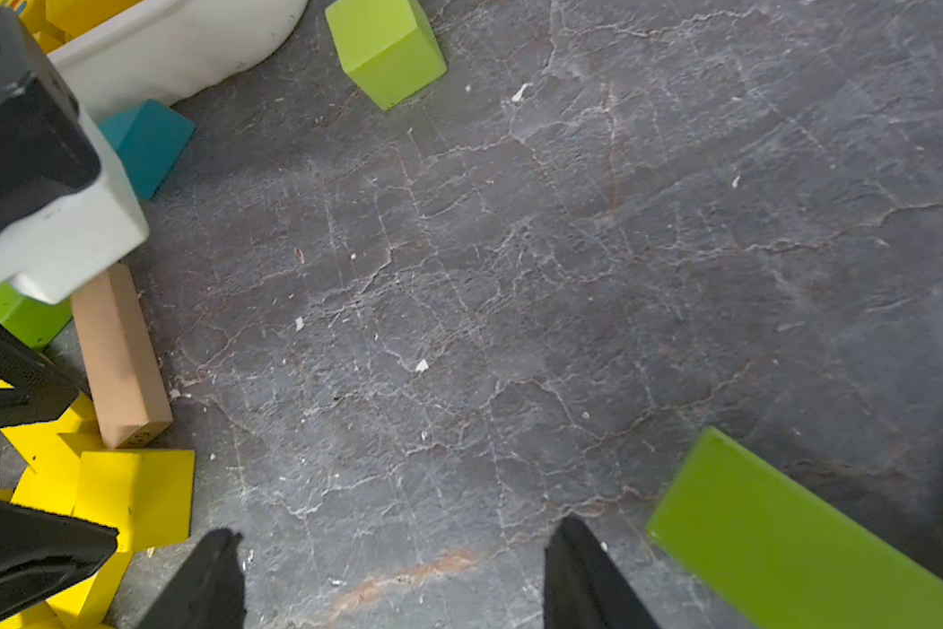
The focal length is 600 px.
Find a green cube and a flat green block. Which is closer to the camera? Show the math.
Green cube: at (384, 36), depth ≈ 20.8 cm
Flat green block: at (831, 592), depth ≈ 12.4 cm
Comparison: 12.4 < 20.8
Answer: flat green block
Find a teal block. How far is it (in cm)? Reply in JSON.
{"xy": [148, 145], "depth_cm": 26.7}
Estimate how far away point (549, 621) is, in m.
0.094
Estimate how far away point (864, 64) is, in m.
0.171
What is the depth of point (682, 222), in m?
0.181
